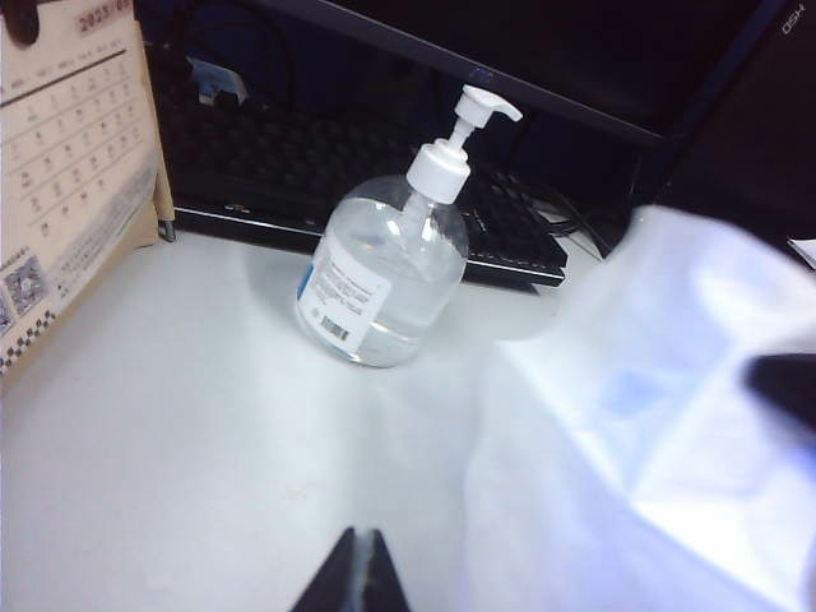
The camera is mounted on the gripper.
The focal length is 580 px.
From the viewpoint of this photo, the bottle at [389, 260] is 308 mm away.
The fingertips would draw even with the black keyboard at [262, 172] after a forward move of 324 mm.
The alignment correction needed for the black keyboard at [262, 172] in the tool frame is 101 mm to the left and 32 mm down.
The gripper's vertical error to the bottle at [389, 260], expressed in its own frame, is 48 mm down.
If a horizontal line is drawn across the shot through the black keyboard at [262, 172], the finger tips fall below it.
